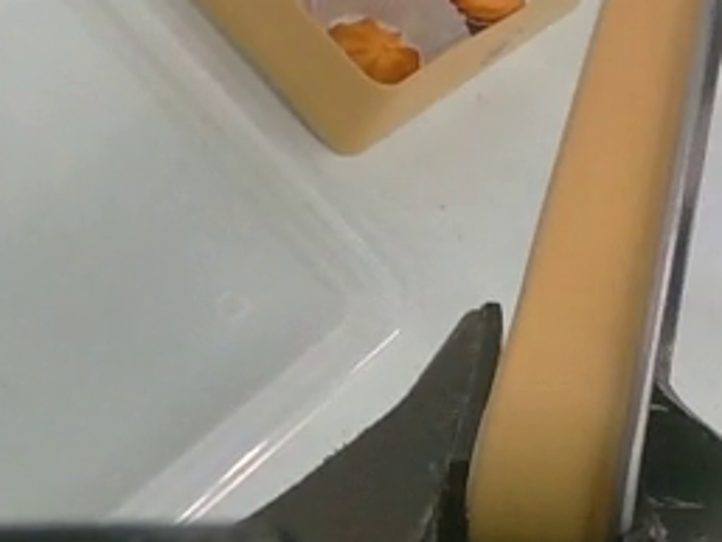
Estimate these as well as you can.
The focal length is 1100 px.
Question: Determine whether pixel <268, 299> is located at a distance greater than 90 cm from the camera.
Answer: Nope

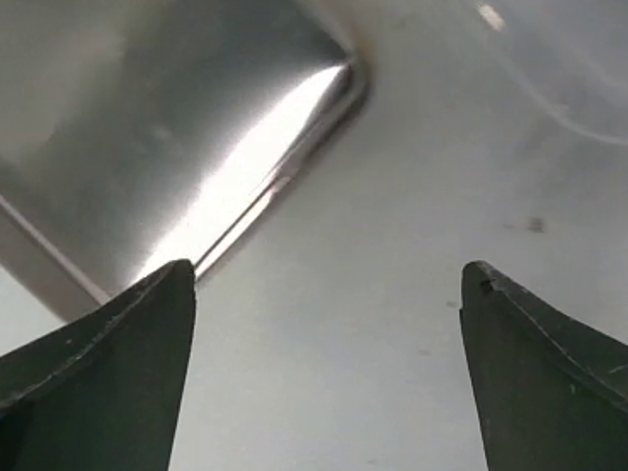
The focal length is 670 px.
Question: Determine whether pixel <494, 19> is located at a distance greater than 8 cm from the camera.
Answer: Yep

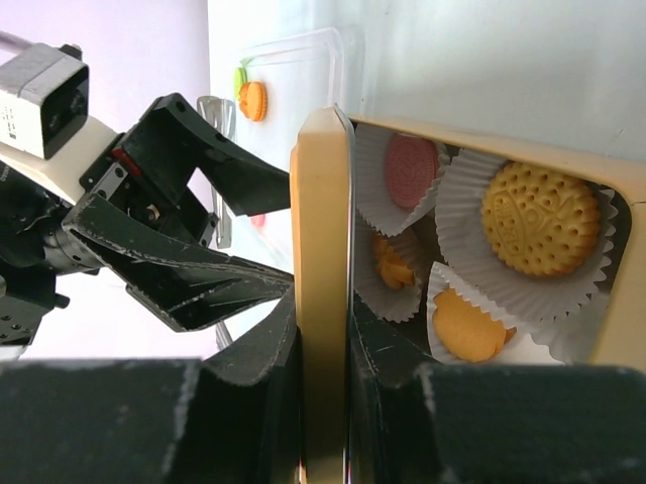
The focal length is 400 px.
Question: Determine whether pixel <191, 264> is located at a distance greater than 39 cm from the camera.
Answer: Nope

